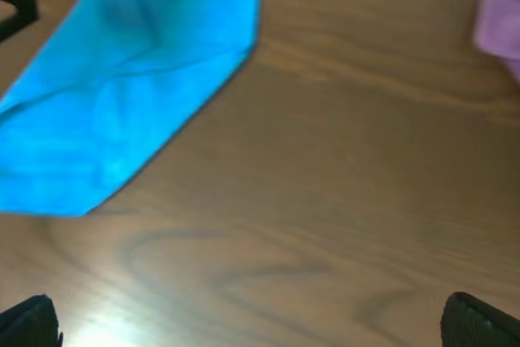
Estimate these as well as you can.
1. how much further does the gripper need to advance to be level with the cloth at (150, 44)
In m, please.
0.383 m in the pointing direction.
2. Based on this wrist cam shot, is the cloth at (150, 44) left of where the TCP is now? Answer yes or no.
Yes
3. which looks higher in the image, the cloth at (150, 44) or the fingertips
The cloth at (150, 44) is higher in the image.
